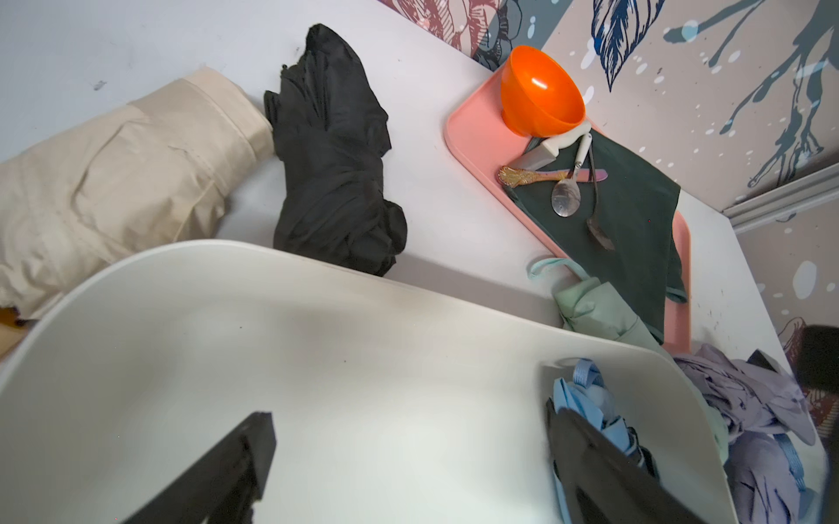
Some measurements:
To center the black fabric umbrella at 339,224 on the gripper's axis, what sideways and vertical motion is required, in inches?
left by 1.7in, up by 1.0in

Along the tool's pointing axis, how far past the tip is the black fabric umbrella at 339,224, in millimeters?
97mm

